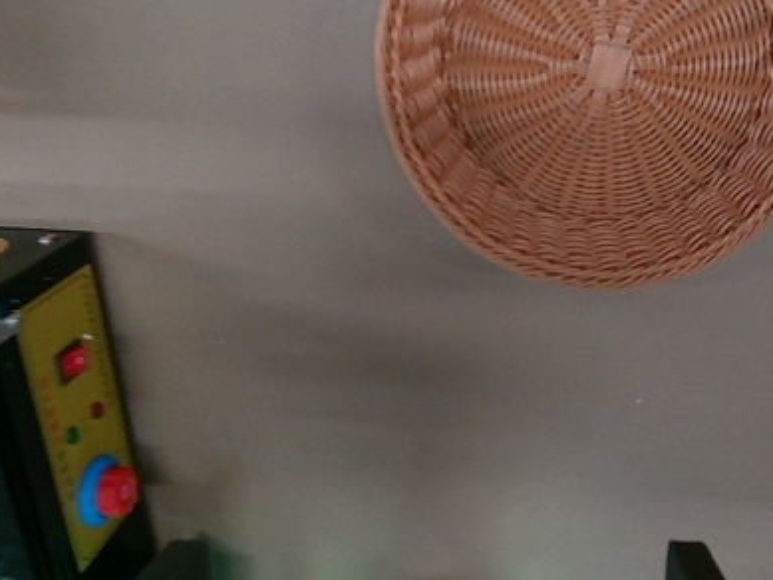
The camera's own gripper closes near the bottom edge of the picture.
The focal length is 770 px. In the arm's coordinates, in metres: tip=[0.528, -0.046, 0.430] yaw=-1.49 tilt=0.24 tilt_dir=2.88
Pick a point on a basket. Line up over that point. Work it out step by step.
Basket: pixel (617, 48)
Spot straight below the gripper: (529, 153)
Gap right in the image ≈ 0.059 m
Gap up in the image ≈ 0.071 m
Image right, in the arm's axes = (cos(yaw), sin(yaw)) = (cos(-1.49), sin(-1.49)) = (0.081, -0.997)
Image up, in the arm's axes = (-sin(yaw), cos(yaw)) = (0.997, 0.081)
Move = gap right × image right + gap up × image up = 0.059 × (0.081, -0.997) + 0.071 × (0.997, 0.081) = (0.076, -0.053) m
Goal = tip + move = (0.528, -0.046) + (0.076, -0.053) = (0.604, -0.099) m
Distance to move = √(0.076² + (-0.053)²) = 0.093 m
Lined up before moving (within 0.02 m)? 0.093 ≥ 0.02, so no
